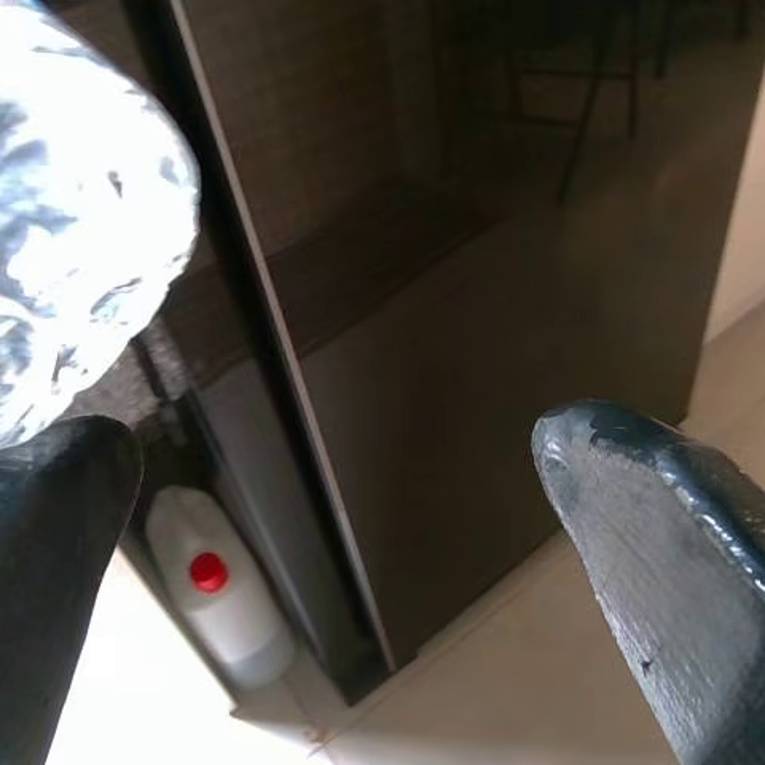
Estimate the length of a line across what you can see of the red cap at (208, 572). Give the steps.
Physical size: about 4.3 cm
Edges: (194, 559), (223, 587)
Apparent size = sqrt((223 - 194)^2 + (587 - 559)^2) = 40 px
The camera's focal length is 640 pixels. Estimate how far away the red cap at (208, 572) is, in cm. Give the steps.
Depth = focal length * physical size / apparent size = 640 * 4.3 / 40 = 68.8 cm
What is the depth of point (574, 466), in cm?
9.1
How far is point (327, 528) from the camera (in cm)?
58.9
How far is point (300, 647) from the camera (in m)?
0.845
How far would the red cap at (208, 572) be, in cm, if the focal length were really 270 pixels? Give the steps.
Depth = focal length * physical size / apparent size = 270 * 4.3 / 40 = 29.0 cm
